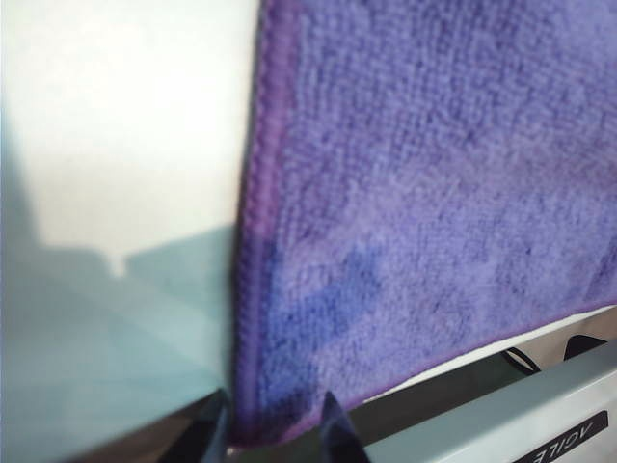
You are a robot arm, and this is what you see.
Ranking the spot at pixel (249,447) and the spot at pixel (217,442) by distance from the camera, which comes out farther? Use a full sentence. As for the spot at pixel (249,447) and the spot at pixel (217,442), the farther away is the spot at pixel (249,447).
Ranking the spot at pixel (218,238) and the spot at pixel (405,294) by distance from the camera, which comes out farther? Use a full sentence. As for the spot at pixel (218,238) and the spot at pixel (405,294), the farther away is the spot at pixel (405,294).
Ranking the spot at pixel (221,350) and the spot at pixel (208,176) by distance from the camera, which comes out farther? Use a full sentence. As for the spot at pixel (221,350) and the spot at pixel (208,176), the farther away is the spot at pixel (221,350).
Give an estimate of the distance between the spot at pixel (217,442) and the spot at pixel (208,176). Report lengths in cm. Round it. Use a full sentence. A string stretched from the spot at pixel (217,442) to the spot at pixel (208,176) would measure 5 centimetres.
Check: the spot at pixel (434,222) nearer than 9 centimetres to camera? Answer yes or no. no
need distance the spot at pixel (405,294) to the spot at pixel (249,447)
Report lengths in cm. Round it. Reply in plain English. Straight-line distance, the spot at pixel (405,294) to the spot at pixel (249,447): 6 centimetres.
